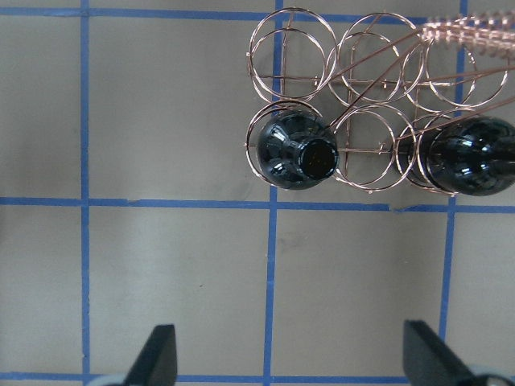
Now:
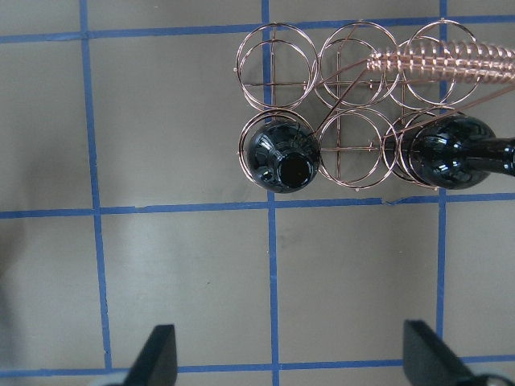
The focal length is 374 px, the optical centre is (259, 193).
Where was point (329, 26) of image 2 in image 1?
[345, 21]
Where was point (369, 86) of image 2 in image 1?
[383, 86]
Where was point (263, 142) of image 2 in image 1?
[276, 133]
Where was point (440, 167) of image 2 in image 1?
[463, 171]
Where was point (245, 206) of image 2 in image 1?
[245, 205]
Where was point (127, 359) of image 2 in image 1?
[107, 365]
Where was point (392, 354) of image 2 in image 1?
[391, 370]
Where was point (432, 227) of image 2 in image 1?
[440, 238]
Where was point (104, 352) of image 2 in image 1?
[82, 356]
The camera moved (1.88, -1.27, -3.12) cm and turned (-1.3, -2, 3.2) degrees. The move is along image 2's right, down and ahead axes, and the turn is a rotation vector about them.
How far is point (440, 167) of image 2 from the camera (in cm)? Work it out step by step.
In image 1: (463, 171)
Lens distortion: small
Without the rotation = (463, 171) rotated by (1.3, 2, -3.2) degrees = (479, 150)
Disparity in x = 479 - 440 = 39 px
Pixels from centre = 479 - 259 = 220 px
Depth = (focal length * move right - pixels from centre * move ahead) / disparity = (374 * 1.88 - 220 * (-3.12)) / 39 = (703.12 - (-686.4)) / 39 = 1389.52 / 39 = 35.6 cm
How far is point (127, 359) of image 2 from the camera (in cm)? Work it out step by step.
In image 1: (107, 365)
Lens distortion: small
Without the rotation = (107, 365) rotated by (1.3, 2, -3.2) degrees = (133, 360)
Disparity in x = 133 - 127 = 6 px, too small to triangulate
Estimated depth ≈ 54.6 cm
